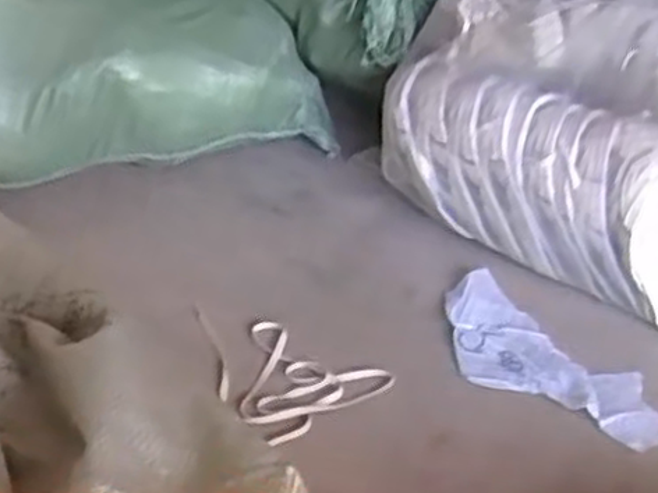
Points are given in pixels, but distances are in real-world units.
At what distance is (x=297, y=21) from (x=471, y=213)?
1.407 feet

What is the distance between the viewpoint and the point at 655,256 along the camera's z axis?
3.221 ft

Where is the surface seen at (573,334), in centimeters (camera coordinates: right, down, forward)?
(27.6, 9.9, 103.2)

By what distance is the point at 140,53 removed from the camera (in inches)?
46.86

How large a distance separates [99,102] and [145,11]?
14.0cm

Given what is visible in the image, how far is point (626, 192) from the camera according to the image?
0.94 meters

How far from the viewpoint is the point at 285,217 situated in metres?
1.22

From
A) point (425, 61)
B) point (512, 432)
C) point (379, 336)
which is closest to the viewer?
point (512, 432)

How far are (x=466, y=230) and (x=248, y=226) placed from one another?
278 mm

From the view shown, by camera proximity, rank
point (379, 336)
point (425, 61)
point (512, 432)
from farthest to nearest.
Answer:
point (425, 61) > point (379, 336) > point (512, 432)

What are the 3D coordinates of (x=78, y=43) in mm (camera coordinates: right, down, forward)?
(-292, -237, 1170)

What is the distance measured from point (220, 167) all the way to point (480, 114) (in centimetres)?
39.1

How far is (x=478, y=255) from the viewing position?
44.34 inches

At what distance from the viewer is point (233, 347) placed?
3.356ft

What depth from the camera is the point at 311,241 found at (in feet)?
3.89

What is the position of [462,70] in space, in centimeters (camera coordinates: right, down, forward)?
(15.7, -20.6, 110.9)

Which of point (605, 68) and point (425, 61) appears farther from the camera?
point (425, 61)

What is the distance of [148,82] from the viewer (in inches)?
46.69

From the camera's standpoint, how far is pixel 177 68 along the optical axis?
1209 millimetres

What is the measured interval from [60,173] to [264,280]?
28.6 cm

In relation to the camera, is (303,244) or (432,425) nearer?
(432,425)

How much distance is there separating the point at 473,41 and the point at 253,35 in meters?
0.33

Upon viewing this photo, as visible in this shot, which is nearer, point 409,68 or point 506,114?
point 506,114
